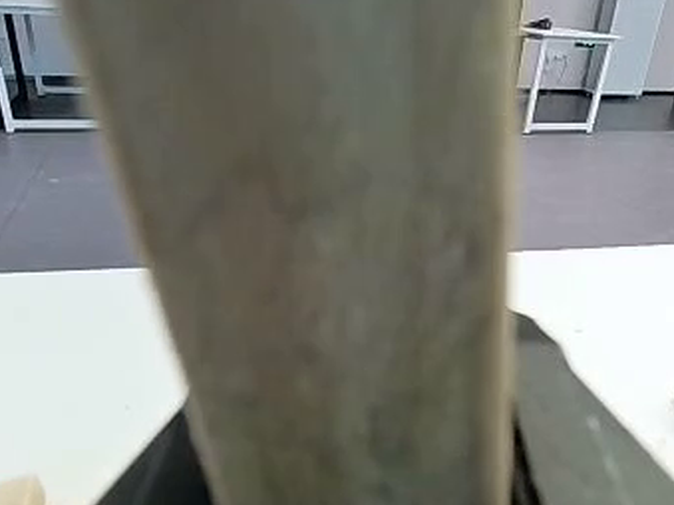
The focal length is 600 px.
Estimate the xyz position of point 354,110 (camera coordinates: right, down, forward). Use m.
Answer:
(0.001, -0.011, 0.048)

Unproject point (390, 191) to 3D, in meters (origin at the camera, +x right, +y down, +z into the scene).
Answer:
(0.004, -0.005, 0.050)

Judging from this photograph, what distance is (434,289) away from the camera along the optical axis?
0.169 feet

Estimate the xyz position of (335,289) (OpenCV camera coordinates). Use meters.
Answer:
(0.000, 0.003, 0.051)

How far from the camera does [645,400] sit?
36.9 centimetres

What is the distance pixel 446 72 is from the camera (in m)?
0.048

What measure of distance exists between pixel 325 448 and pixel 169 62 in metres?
0.036

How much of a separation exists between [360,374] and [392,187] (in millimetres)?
17

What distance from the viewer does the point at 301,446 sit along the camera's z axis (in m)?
0.055

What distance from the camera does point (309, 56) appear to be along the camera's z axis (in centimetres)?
4.7

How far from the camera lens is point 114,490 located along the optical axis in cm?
6.1

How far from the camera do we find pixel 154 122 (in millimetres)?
47

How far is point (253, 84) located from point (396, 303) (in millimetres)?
21

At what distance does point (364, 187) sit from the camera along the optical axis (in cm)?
4.9

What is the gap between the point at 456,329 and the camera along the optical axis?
0.173 ft
